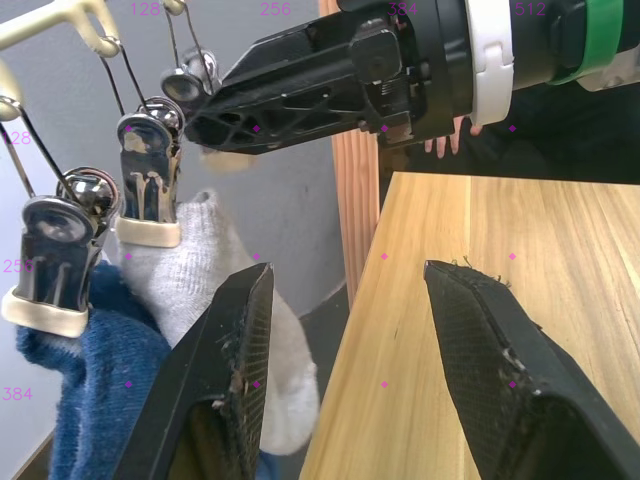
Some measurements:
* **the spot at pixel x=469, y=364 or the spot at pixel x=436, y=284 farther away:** the spot at pixel x=436, y=284
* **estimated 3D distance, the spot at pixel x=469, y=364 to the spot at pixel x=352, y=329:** 264 mm
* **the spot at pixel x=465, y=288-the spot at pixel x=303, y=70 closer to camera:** the spot at pixel x=465, y=288
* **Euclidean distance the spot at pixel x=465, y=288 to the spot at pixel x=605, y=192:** 441 mm
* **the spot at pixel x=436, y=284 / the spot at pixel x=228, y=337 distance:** 54 mm
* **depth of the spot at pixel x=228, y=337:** 67 mm
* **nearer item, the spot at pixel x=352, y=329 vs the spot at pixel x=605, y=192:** the spot at pixel x=352, y=329
